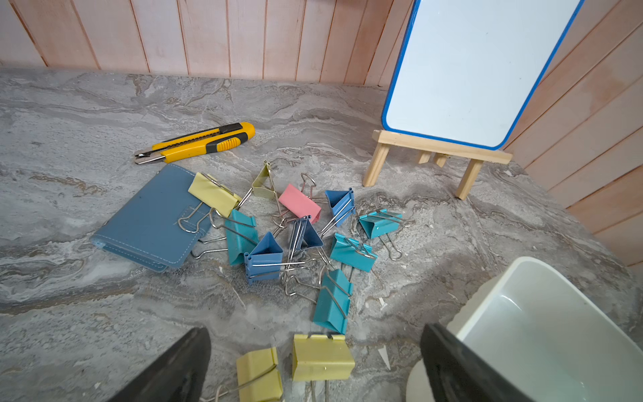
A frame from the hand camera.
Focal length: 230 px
[request] A person faces the camera. To push the yellow clip at (322, 357) toward the blue wallet, which way should they slide it, their left or right?
[reply] right
[request] Explaining to a person looking back at the camera: is the pink clip at (295, 201) on their right or left relative to the blue wallet?
[reply] left
[request] If you crop this photo from the bottom edge upward, is the blue wallet the last of the two to be cut away, compared with the yellow clip at (322, 357)?
[reply] yes
